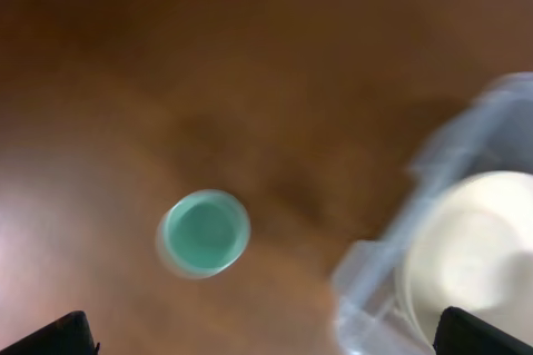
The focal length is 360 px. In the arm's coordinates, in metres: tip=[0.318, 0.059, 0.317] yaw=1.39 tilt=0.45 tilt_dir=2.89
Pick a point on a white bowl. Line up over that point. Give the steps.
White bowl: pixel (502, 260)
Where the gripper would land: (260, 227)
Offset right in the image: about 0.275 m
Offset up in the image: about -0.035 m
Image right, in the arm's axes = (cos(yaw), sin(yaw)) = (cos(1.39), sin(1.39)) = (0.180, 0.984)
Image up, in the arm's axes = (-sin(yaw), cos(yaw)) = (-0.984, 0.180)
Move = offset right * image right + offset up * image up = 0.275 * (0.180, 0.984) + (-0.035) * (-0.984, 0.180) = (0.084, 0.264) m
Target = tip + move = (0.318, 0.059) + (0.084, 0.264) = (0.402, 0.323) m
Length of the move = sqrt(0.084^2 + 0.264^2) = 0.277 m
Lined up already (within 0.02 m)? 0.277 >= 0.02, so no
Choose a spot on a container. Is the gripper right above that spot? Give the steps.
Container: pixel (531, 131)
Where the gripper would land: (260, 227)
Offset right in the image: about 0.258 m
Offset up in the image: about 0.100 m
Image right, in the arm's axes = (cos(yaw), sin(yaw)) = (cos(1.39), sin(1.39)) = (0.180, 0.984)
Image up, in the arm's axes = (-sin(yaw), cos(yaw)) = (-0.984, 0.180)
Move = offset right * image right + offset up * image up = 0.258 * (0.180, 0.984) + 0.100 * (-0.984, 0.180) = (-0.052, 0.272) m
Target = tip + move = (0.318, 0.059) + (-0.052, 0.272) = (0.266, 0.331) m
Length of the move = sqrt((-0.052)^2 + 0.272^2) = 0.277 m
Lined up (within 0.02 m)? 0.277 >= 0.02, so no
